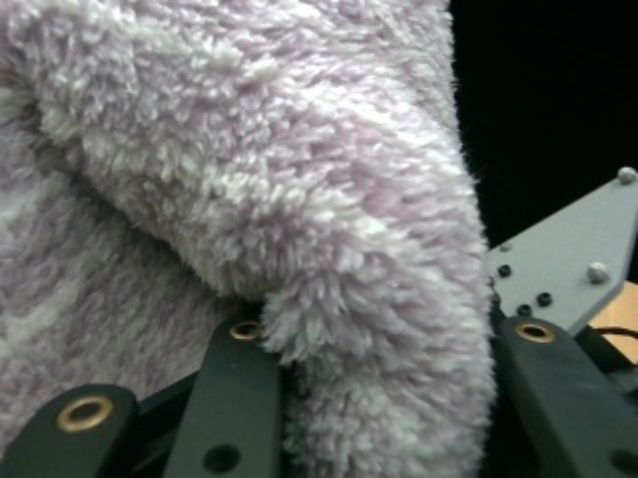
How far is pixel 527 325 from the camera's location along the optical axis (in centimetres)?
7.6

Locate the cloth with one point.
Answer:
[202, 200]

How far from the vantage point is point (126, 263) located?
0.093 meters

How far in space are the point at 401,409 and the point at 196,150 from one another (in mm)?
51

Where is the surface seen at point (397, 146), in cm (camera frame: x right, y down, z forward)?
(1.2, -1.4, 6.5)

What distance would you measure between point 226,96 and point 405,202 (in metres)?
0.032

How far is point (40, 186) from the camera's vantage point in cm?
8.4

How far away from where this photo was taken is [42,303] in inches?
3.49

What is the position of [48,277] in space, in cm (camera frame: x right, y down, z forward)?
(-5.5, 0.8, 8.9)

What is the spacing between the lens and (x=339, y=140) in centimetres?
6.5

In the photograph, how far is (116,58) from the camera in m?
0.067

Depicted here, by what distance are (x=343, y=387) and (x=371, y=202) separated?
2.8cm

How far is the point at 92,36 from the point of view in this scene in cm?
6.8

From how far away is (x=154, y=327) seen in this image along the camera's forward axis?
95mm
